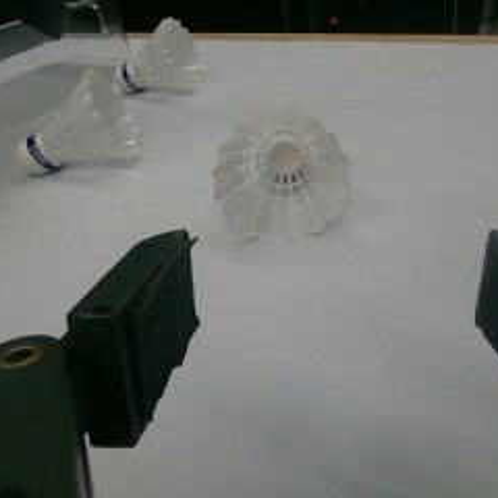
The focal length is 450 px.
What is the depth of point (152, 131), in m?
0.349
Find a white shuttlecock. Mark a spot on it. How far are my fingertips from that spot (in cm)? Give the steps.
Where the fingertips would meet: at (335, 283), depth ≈ 11.2 cm
White shuttlecock: at (281, 173), depth ≈ 22.5 cm
Ahead = object depth - fingertip depth = 22.5 - 11.2 = 11.3 cm
Right of the fingertips ≈ -1.8 cm
Down from the fingertips ≈ -4.7 cm
Total distance = √(ahead² + right² + down²) = √(11.3² + (-1.8)² + (-4.7)²) = 12.4 cm
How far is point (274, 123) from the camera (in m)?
0.209
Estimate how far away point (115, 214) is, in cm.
25.9
